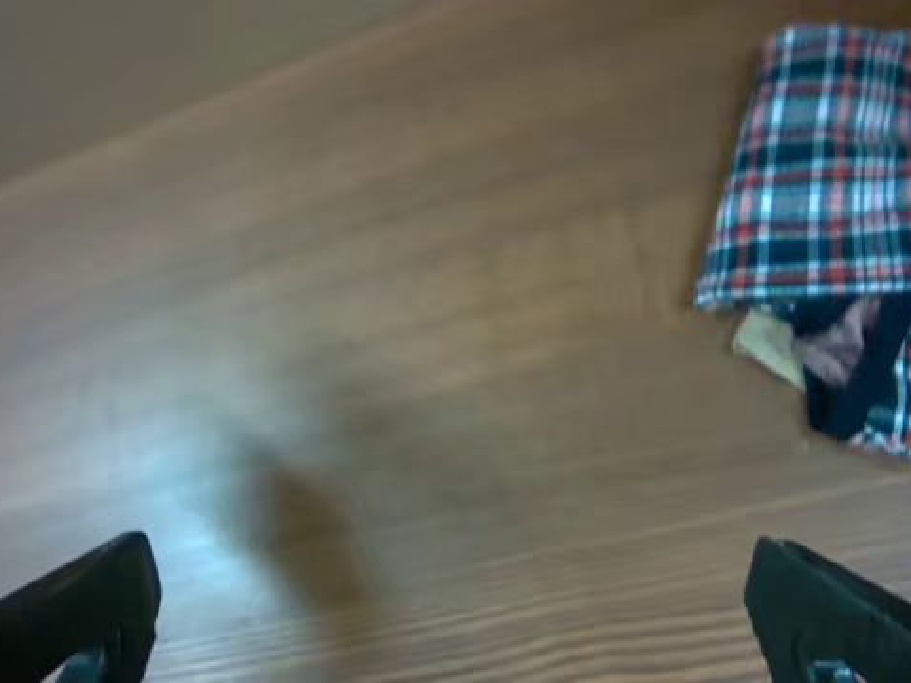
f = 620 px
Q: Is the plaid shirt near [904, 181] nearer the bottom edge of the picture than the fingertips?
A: no
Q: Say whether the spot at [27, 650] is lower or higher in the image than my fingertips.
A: lower
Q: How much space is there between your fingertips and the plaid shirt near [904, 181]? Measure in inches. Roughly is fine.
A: ~15 in
